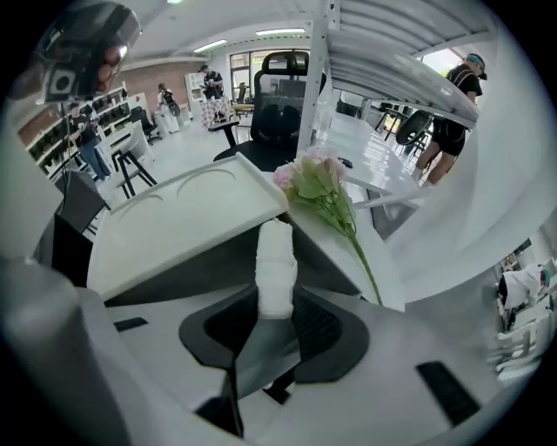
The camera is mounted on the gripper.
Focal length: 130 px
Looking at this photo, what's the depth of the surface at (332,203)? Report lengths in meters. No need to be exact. 0.20
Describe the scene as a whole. This is a wide, fisheye view of a bright indoor workspace with white surfaces and ceiling lights. The gripper's dark fingers are at the bottom, with a pale object between them and flowers lying just beyond. Several people are standing further back in the room.
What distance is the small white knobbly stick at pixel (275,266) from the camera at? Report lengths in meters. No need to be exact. 0.11
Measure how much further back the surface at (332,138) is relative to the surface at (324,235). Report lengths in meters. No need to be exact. 0.47
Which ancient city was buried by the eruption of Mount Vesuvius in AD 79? Pompeii
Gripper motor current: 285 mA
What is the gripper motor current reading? The gripper motor current is 285 mA.
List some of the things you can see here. Flowers, a pale panel, an office chair, metal shelving, people, a gripper
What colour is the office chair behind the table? The office chair is black.
